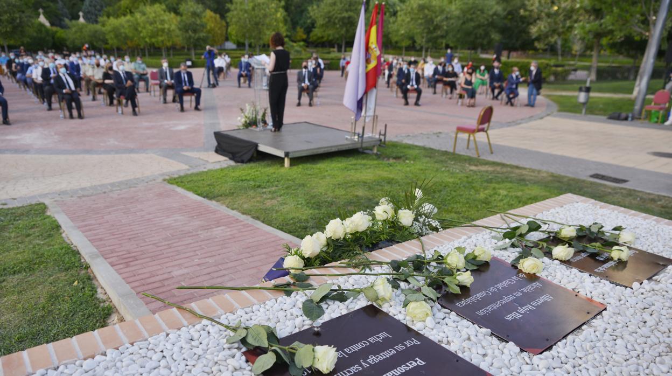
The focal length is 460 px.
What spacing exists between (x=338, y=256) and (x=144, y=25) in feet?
140

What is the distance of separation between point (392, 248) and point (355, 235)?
0.39 meters

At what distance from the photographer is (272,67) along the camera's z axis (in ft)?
29.9

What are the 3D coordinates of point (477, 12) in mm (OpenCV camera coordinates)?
(11524, -14290, 37750)

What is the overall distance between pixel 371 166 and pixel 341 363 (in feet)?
20.4

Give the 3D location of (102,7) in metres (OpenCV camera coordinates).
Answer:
(-31.68, -24.46, 62.69)

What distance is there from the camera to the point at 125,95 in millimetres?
14758

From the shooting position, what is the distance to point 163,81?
17.2 m

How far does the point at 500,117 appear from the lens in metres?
16.1

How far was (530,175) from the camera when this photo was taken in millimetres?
8305

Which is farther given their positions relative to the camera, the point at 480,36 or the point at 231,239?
the point at 480,36

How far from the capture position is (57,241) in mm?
5168

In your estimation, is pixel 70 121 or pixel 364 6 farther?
pixel 70 121

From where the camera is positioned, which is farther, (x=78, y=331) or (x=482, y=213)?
(x=482, y=213)

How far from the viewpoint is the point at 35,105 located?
54.9ft

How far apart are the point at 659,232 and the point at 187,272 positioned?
4924 mm

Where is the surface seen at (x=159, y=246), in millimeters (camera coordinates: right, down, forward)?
(-1919, 634, 5023)

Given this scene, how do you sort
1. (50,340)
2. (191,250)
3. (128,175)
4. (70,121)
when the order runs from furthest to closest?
(70,121), (128,175), (191,250), (50,340)

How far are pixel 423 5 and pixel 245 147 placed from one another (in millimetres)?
35648

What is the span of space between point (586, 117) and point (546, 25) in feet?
69.5

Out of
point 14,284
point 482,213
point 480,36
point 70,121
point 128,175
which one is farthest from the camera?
point 480,36

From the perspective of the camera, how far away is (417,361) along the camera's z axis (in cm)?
262

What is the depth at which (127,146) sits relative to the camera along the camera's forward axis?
10344 millimetres
